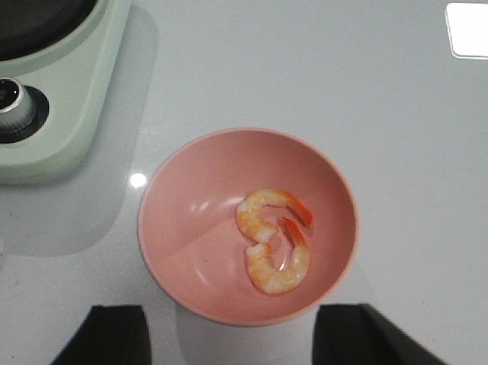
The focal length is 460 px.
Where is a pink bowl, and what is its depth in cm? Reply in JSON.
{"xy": [192, 244], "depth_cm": 32.9}
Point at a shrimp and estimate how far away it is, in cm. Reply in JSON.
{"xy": [272, 281], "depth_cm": 31.2}
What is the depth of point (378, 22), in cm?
43.7
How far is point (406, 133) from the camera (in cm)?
37.9
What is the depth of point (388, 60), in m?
0.41
